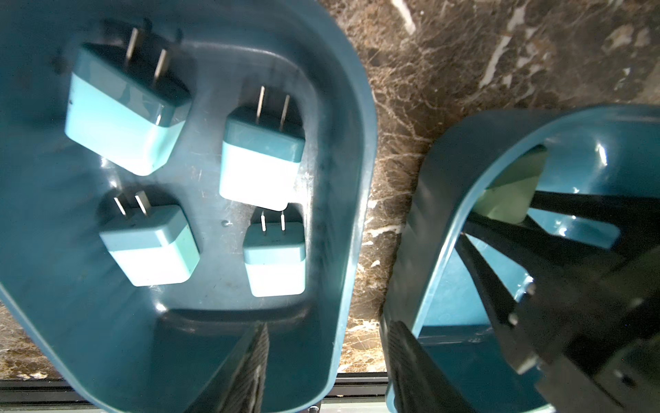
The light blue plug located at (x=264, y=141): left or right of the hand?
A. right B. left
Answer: B
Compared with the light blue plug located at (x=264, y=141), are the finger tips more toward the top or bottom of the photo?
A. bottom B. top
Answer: A
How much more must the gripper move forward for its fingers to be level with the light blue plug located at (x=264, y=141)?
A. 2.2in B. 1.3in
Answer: A
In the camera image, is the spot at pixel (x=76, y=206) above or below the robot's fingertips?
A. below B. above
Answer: B
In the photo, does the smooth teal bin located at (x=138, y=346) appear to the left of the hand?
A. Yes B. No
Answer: A
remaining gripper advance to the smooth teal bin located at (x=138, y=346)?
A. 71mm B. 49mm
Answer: B
